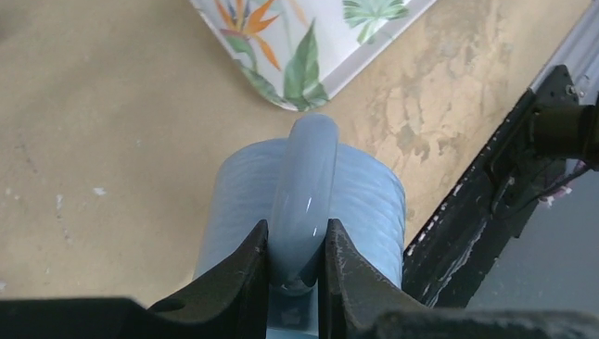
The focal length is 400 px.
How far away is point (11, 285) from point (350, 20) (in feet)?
0.973

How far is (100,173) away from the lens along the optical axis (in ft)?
0.837

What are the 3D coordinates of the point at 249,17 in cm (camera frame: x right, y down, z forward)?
(-3.5, -11.0, 28.8)

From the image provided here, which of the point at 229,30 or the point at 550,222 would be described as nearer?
the point at 229,30

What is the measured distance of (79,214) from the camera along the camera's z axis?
0.826 feet

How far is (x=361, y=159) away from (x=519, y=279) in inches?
16.52

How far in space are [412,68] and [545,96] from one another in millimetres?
223

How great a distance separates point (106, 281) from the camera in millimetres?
263

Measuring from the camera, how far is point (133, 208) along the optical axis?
0.874ft

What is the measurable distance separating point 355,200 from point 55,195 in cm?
18.8

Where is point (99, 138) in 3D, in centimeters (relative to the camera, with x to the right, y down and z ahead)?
(-12.3, -1.9, 25.3)

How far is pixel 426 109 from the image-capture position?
1.277ft

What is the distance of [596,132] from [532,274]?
206 mm

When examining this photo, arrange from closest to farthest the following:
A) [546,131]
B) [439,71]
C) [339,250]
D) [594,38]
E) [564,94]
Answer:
[339,250] → [439,71] → [546,131] → [564,94] → [594,38]

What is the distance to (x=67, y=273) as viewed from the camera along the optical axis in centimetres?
25.2

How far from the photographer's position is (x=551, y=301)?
51.9 centimetres

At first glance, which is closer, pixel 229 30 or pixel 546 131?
pixel 229 30

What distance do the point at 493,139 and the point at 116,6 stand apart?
1.293 feet

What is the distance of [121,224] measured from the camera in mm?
264

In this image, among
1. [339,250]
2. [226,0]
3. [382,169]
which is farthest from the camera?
[226,0]

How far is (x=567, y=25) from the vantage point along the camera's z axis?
508mm

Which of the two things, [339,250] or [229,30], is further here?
[229,30]

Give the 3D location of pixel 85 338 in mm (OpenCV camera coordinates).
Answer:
(-20, 16, 39)
